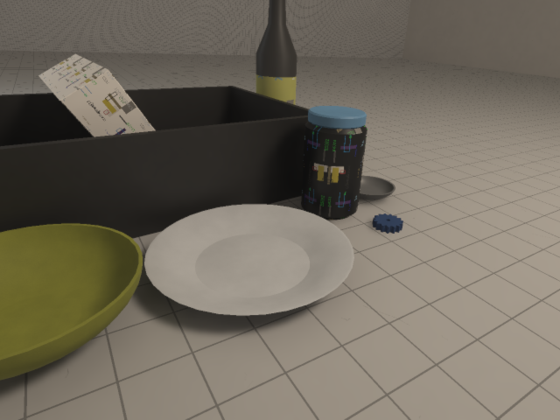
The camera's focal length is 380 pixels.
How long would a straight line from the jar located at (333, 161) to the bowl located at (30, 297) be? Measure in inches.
approx 13.3 inches
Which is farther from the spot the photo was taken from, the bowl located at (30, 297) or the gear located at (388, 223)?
Farther: the gear
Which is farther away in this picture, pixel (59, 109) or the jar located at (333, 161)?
Pixel (59, 109), by depth.
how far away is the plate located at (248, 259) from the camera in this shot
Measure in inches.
The plate located at (248, 259) sits about 16.1 inches away.
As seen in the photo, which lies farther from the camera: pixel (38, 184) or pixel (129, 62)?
It's pixel (129, 62).
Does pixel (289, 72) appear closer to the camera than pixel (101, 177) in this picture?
no
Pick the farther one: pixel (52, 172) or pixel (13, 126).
That's pixel (13, 126).
